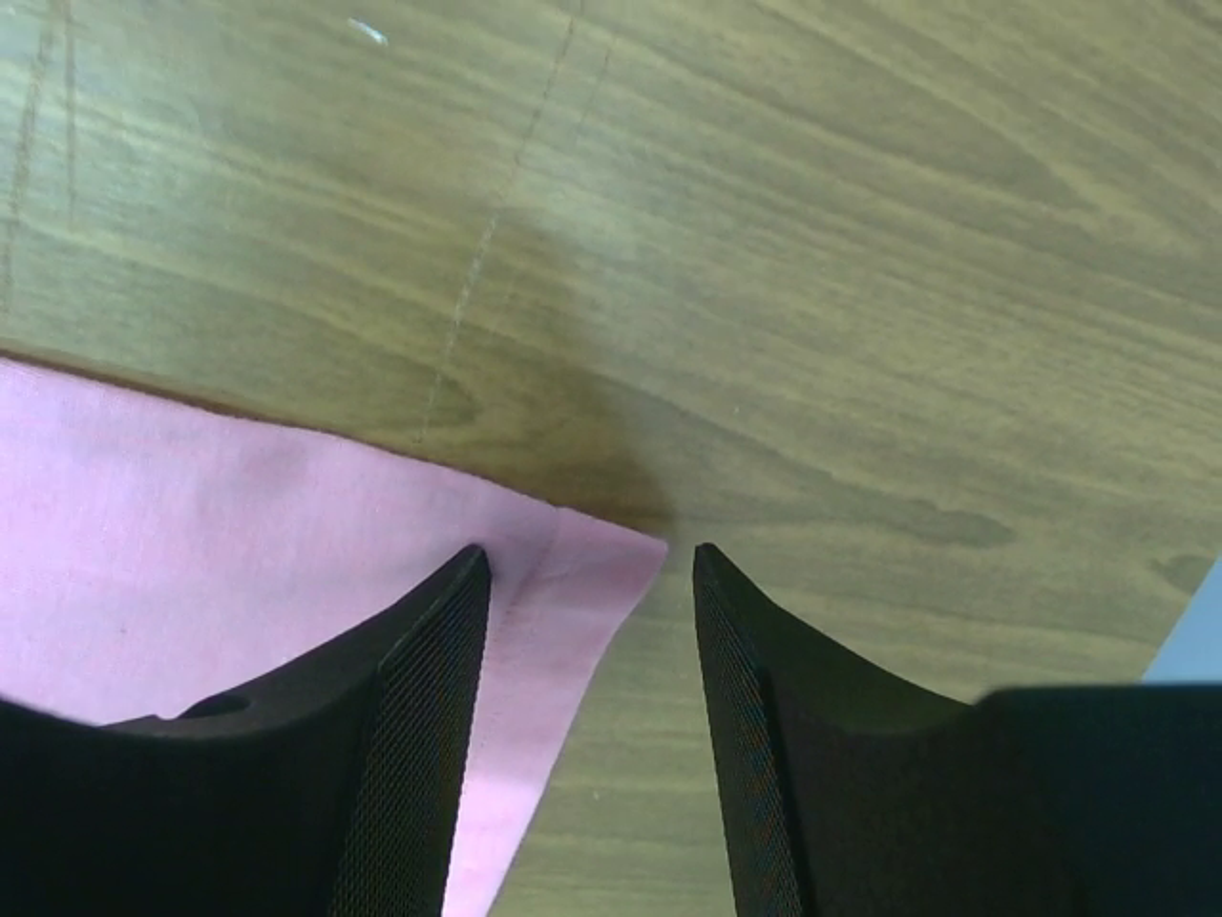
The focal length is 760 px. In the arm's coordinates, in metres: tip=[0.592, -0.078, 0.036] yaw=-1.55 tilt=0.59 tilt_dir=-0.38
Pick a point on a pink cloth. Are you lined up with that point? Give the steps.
Pink cloth: at (184, 545)
Going straight down, the gripper lands at: (578, 541)
Gap right in the picture: about -0.074 m
Gap up in the picture: about 0.009 m
Picture right, in the arm's axes = (cos(yaw), sin(yaw)) = (cos(-1.55), sin(-1.55)) = (0.021, -1.000)
Picture up, in the arm's axes = (-sin(yaw), cos(yaw)) = (1.000, 0.021)
Move = gap right * picture right + gap up * picture up = -0.074 * (0.021, -1.000) + 0.009 * (1.000, 0.021) = (0.007, 0.074) m
Goal = tip + move = (0.592, -0.078) + (0.007, 0.074) = (0.599, -0.004) m
Distance to move = sqrt(0.007^2 + 0.074^2) = 0.074 m
Lined up (within 0.02 m)? 0.074 >= 0.02, so no
